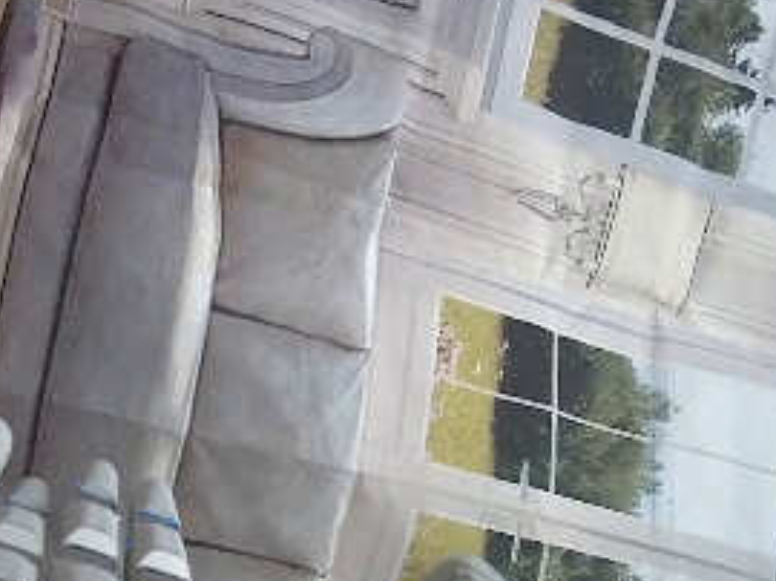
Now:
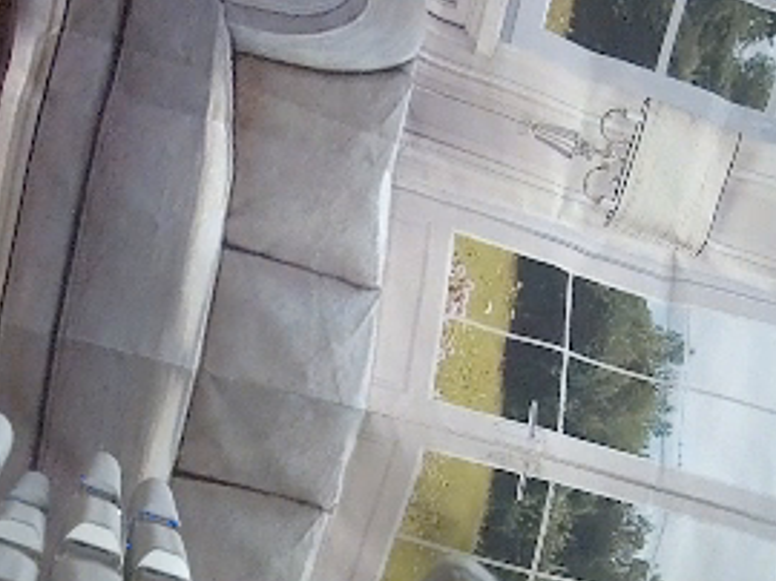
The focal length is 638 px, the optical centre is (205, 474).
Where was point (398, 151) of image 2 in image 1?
[383, 214]
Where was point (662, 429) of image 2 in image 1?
[652, 488]
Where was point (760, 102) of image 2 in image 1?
[731, 168]
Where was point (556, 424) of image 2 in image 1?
[547, 484]
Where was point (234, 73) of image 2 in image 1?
[220, 139]
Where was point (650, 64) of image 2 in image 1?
[625, 133]
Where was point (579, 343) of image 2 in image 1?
[567, 403]
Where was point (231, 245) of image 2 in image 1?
[219, 308]
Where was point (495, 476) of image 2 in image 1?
[488, 537]
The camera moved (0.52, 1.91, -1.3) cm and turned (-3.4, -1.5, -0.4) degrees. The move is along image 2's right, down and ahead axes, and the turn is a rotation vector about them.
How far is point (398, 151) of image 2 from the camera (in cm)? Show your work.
In image 1: (383, 214)
Lens distortion: small, but non-square pixels can throw off triangulation
Estimated depth ~ 58.9 cm
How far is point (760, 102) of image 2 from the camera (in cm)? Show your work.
In image 1: (731, 168)
Lens distortion: small, but non-square pixels can throw off triangulation
Estimated depth ~ 62.6 cm
